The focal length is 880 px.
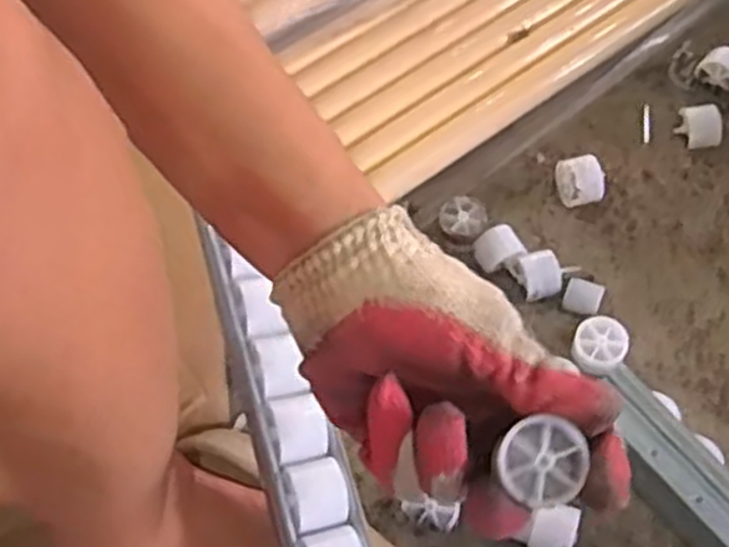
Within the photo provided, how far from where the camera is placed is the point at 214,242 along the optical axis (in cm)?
50.2

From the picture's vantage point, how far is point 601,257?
629 mm

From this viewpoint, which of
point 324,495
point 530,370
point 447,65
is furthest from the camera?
point 447,65

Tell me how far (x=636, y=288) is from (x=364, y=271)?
1.068 feet

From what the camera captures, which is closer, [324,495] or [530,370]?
[530,370]

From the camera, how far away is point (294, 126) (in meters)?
0.364

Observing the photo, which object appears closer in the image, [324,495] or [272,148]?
[272,148]

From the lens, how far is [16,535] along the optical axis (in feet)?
1.788

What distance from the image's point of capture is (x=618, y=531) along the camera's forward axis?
538 mm

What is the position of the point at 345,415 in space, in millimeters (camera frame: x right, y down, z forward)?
(-7, 62, 380)

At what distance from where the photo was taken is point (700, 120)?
674 mm

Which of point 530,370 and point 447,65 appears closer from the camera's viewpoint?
point 530,370

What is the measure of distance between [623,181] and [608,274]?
85 millimetres

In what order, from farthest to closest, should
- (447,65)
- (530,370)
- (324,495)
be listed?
1. (447,65)
2. (324,495)
3. (530,370)

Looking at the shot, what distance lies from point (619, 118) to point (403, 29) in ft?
0.635

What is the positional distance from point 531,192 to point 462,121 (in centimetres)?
8.3

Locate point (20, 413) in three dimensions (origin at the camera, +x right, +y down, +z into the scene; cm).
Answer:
(-9.4, 3.9, 24.9)

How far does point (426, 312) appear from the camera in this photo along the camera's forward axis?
33.7 centimetres

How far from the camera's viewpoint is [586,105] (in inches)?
27.44

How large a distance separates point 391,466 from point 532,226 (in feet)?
1.113

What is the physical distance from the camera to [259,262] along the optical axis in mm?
380

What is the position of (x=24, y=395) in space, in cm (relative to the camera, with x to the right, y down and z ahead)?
(-9.0, 3.3, 24.1)

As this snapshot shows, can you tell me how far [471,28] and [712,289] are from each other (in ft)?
0.962
